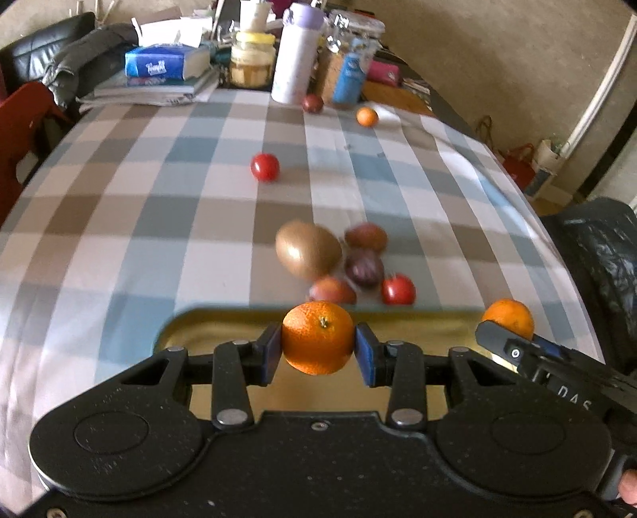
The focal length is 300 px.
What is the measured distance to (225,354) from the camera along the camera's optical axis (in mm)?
92

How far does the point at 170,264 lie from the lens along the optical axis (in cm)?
25.4

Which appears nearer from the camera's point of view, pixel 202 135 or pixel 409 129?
pixel 202 135

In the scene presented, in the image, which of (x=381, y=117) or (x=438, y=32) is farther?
(x=438, y=32)

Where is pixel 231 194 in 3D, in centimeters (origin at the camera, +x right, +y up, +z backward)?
(-10.3, 7.5, -32.5)

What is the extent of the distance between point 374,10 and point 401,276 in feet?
5.315

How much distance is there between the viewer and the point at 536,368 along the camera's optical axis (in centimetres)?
13.1

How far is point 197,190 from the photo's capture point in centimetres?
31.7

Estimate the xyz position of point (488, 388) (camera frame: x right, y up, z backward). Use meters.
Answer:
(0.044, -0.034, -0.064)

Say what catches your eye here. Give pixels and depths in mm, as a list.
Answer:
- tomato [398, 289]: 258 mm
- yellow tray [223, 325]: 223 mm
- kiwi [309, 249]: 246 mm

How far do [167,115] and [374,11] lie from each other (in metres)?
1.421

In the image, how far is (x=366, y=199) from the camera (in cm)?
37.3

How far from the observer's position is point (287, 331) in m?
0.134

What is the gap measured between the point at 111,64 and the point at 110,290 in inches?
32.73

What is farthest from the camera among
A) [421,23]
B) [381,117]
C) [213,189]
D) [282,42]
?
[421,23]

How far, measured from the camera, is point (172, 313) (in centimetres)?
22.7

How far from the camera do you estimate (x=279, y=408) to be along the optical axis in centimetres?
20.2

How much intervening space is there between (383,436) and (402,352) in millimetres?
43
